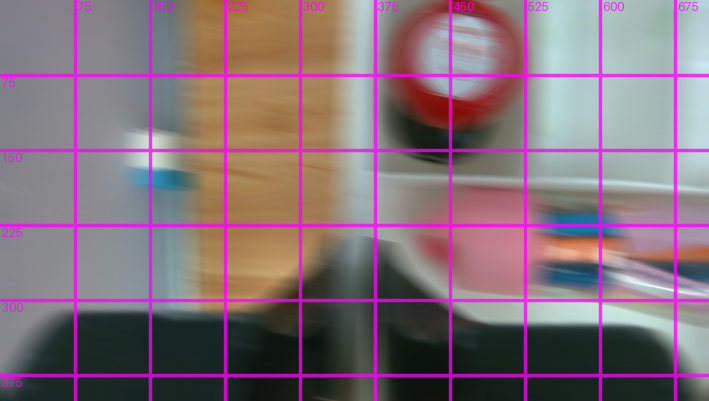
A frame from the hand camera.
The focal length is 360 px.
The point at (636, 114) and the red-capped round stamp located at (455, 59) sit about 0.095 metres from each other.
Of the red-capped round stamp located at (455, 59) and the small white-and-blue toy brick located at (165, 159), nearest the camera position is the red-capped round stamp.
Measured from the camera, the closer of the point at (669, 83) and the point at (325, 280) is the point at (325, 280).
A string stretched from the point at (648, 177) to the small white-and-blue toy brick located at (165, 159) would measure 0.411 metres.
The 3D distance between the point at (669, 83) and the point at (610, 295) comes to 0.082 metres.
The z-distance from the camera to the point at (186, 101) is 0.416 metres.
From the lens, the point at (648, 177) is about 0.134 metres away.
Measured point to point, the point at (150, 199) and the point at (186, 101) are 0.120 metres apart.
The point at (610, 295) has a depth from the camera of 0.124 metres.
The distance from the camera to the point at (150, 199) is 0.407 metres.
